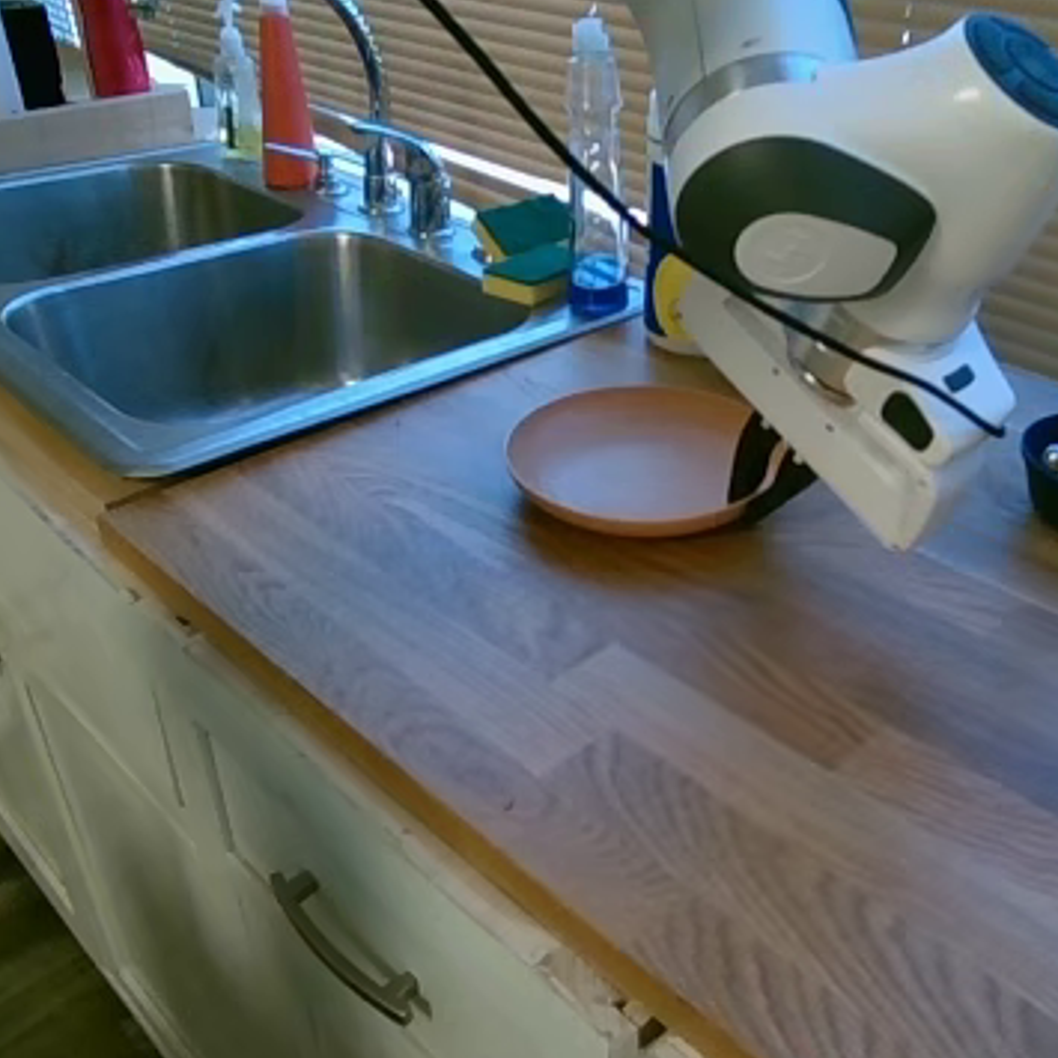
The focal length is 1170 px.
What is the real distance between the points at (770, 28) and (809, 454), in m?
0.24
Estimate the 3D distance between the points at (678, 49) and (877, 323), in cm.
15.4
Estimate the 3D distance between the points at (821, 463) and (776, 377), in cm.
5.4
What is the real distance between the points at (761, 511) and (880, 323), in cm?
19.5
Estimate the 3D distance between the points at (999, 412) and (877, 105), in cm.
18.4
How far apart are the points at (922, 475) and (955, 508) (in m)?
0.04
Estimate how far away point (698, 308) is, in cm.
67.8
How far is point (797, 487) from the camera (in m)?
0.69
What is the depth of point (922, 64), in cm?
47.0
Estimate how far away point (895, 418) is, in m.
0.58
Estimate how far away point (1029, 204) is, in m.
0.49
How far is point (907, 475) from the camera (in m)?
0.61
